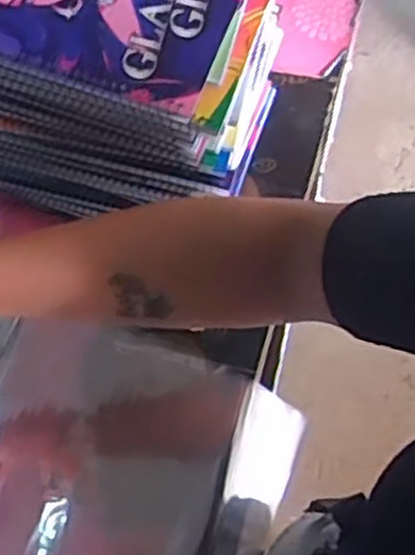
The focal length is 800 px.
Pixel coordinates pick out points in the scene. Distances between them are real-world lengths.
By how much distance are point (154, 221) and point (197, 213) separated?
0.081 ft

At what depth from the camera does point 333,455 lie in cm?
153.7

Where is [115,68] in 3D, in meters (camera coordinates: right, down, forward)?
(-0.059, -0.133, 0.496)

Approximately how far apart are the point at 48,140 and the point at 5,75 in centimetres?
7.4

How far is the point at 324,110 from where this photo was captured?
775 millimetres

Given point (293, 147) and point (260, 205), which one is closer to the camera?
point (260, 205)

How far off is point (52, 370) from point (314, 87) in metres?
0.384

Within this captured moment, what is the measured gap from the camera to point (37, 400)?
0.809 m

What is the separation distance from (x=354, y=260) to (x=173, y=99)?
155 mm

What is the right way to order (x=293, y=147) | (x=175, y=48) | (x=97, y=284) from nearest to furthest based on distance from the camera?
(x=97, y=284), (x=175, y=48), (x=293, y=147)

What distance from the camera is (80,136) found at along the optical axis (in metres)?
0.564

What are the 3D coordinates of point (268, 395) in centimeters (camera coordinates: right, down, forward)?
(4.9, 9.7, 67.0)

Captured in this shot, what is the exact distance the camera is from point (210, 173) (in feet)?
1.867

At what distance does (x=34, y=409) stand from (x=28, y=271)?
410 millimetres

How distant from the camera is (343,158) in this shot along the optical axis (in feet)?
6.015

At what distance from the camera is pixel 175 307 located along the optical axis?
45.7cm

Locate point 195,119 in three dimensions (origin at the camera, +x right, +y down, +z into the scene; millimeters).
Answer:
(-8, -100, 498)

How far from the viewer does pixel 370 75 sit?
199.3 centimetres

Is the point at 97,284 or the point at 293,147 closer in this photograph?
the point at 97,284

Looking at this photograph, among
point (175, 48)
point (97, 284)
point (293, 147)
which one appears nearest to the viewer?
point (97, 284)

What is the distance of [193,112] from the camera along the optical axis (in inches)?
19.40

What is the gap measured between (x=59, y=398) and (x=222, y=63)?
0.431 metres
